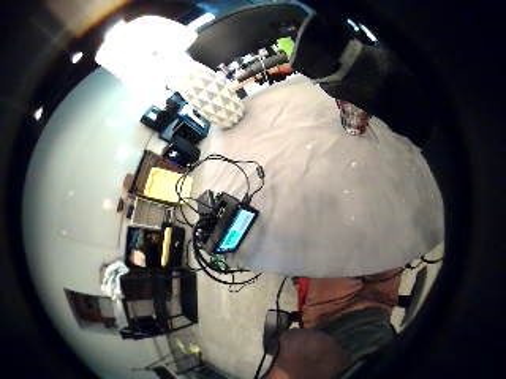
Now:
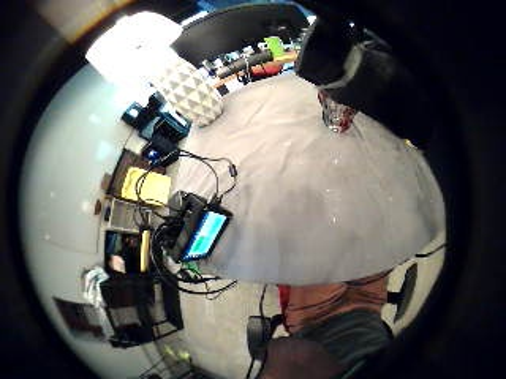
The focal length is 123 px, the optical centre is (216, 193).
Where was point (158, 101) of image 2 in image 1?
[177, 104]
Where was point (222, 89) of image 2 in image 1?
[240, 92]
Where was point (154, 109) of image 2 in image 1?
[172, 112]
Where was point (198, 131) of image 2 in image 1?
[222, 134]
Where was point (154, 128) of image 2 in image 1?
[173, 130]
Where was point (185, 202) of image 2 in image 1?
[219, 201]
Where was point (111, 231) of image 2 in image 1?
[133, 228]
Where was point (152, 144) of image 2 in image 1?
[173, 145]
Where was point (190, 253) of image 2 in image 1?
[222, 246]
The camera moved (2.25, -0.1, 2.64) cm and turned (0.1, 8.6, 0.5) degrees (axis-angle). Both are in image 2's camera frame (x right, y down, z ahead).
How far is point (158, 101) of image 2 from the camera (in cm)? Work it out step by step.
In image 1: (177, 104)
Lens distortion: too large to triangulate
Depth by eye ≈ 220.1 cm
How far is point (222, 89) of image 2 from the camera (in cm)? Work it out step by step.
In image 1: (240, 92)
Lens distortion: too large to triangulate
Depth by eye ≈ 90.9 cm
